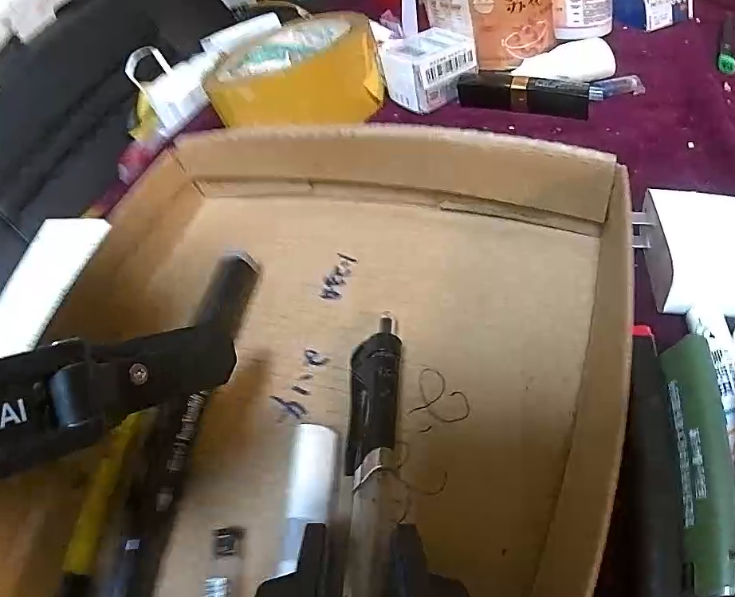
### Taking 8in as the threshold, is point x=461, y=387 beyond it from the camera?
No.

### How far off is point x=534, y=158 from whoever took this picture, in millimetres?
167mm.

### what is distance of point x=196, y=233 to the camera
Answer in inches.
9.3in.

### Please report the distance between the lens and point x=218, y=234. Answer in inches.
9.1in.

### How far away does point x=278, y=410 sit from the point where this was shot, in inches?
6.3in.

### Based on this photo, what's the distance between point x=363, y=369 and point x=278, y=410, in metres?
0.034m.

